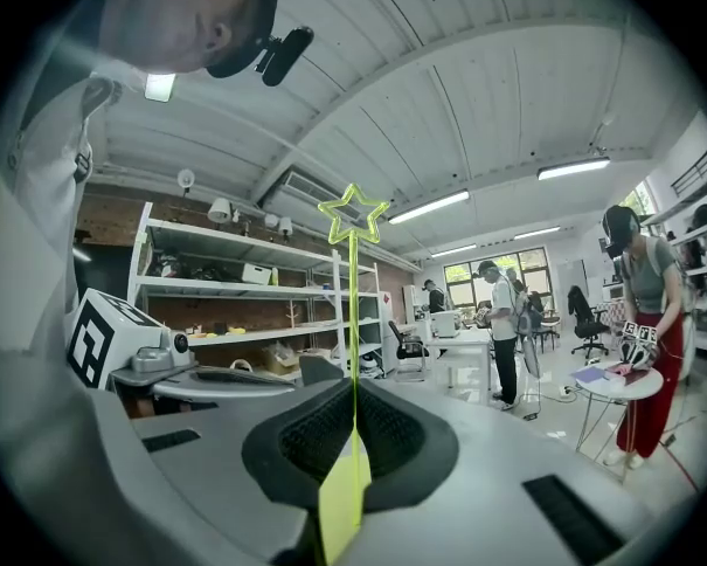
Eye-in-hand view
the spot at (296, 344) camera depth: 2.4 m
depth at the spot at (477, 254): 5.0 m
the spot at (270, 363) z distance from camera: 1.6 m
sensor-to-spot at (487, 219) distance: 3.4 m
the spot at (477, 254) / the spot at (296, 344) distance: 5.8 m
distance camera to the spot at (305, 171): 2.0 m
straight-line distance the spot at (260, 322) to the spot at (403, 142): 2.8 m
